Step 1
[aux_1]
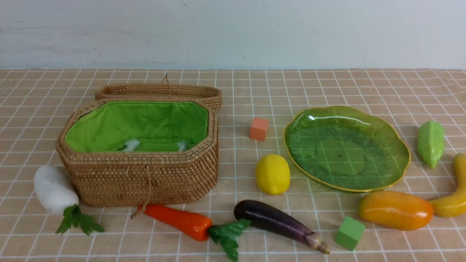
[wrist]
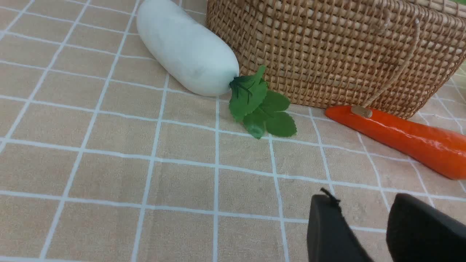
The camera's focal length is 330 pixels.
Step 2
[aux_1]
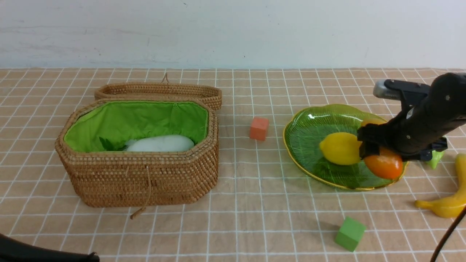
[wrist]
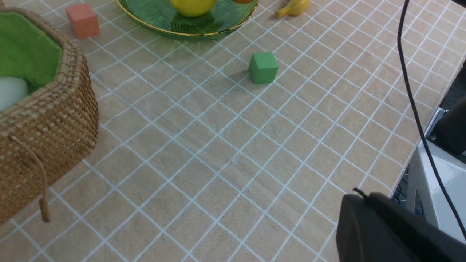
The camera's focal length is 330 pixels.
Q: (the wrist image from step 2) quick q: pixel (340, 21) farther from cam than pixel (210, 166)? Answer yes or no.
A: Yes
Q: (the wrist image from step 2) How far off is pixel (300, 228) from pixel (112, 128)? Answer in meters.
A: About 0.286 m apart.
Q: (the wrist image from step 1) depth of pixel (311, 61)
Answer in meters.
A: That's 0.295 m.
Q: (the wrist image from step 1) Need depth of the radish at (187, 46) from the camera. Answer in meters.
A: Roughly 0.284 m from the viewpoint.
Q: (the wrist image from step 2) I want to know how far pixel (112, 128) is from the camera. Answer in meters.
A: Estimated at 0.460 m.
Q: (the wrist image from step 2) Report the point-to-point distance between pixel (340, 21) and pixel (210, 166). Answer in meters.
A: Roughly 0.464 m in a straight line.
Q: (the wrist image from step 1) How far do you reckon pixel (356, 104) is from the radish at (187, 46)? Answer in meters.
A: Roughly 0.179 m in a straight line.
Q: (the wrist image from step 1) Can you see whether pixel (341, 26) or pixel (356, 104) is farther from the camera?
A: Pixel (356, 104) is farther.
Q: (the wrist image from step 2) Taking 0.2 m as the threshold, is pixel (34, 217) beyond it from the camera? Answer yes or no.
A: Yes
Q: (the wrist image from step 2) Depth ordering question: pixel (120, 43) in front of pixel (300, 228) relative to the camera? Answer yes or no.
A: No
